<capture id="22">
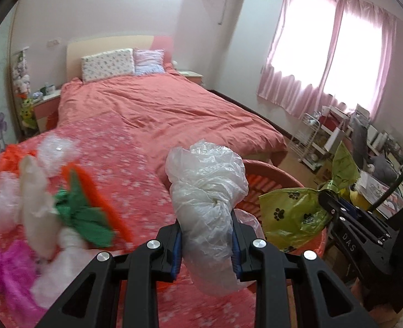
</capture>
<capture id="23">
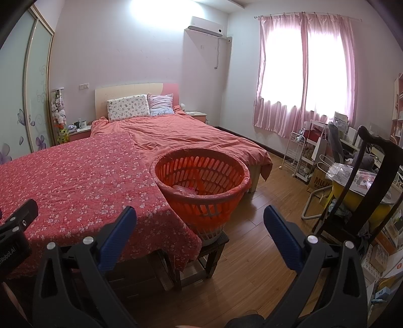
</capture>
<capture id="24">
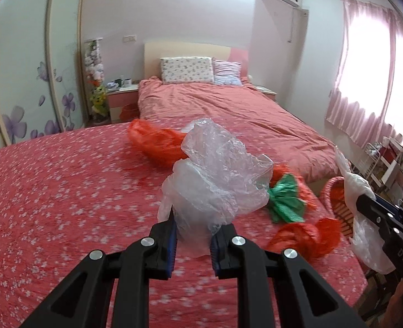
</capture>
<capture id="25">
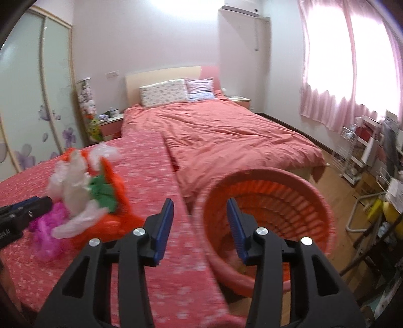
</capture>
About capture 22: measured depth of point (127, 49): 1.62 m.
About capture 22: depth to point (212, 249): 0.09 m.
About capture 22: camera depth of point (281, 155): 1.26 m.
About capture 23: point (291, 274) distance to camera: 0.70 m.
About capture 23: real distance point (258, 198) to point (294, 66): 2.06 m.
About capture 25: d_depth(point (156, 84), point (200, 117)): 0.41 m.
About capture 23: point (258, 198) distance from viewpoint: 1.44 m.
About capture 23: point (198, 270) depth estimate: 0.77 m.
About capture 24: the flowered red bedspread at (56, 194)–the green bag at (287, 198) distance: 0.40 m.
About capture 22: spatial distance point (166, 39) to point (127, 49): 0.63 m.
